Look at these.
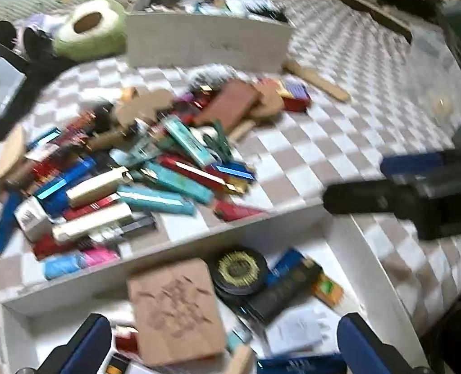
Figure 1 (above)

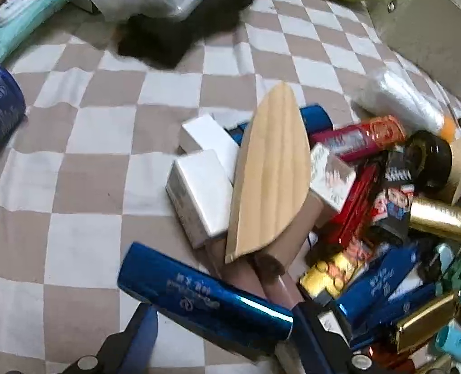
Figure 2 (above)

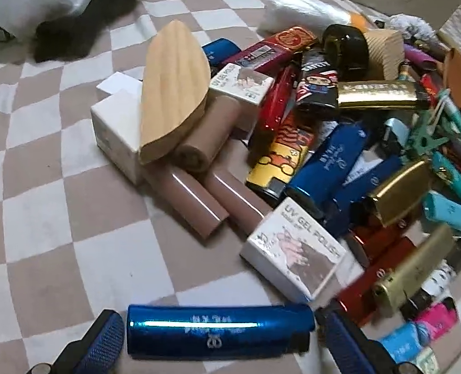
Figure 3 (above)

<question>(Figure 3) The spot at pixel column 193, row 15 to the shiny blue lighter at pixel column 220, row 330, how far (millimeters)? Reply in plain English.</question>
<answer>The shiny blue lighter at pixel column 220, row 330 lies at a distance from the spot at pixel column 193, row 15 of about 245 millimetres.</answer>
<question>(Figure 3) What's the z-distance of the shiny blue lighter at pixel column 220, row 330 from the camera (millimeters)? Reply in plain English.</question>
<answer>The distance from the camera to the shiny blue lighter at pixel column 220, row 330 is 95 millimetres.</answer>
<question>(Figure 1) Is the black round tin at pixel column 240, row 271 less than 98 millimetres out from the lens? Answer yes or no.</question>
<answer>No</answer>
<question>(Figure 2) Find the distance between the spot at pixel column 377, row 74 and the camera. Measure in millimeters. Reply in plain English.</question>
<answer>The camera is separated from the spot at pixel column 377, row 74 by 179 millimetres.</answer>
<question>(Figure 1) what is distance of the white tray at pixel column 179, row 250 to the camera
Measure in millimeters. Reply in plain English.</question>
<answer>The z-distance from the camera to the white tray at pixel column 179, row 250 is 202 millimetres.</answer>
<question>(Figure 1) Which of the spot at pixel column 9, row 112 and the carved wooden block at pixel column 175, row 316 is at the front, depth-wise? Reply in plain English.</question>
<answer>Measured from the camera, the closer of the spot at pixel column 9, row 112 and the carved wooden block at pixel column 175, row 316 is the carved wooden block at pixel column 175, row 316.</answer>
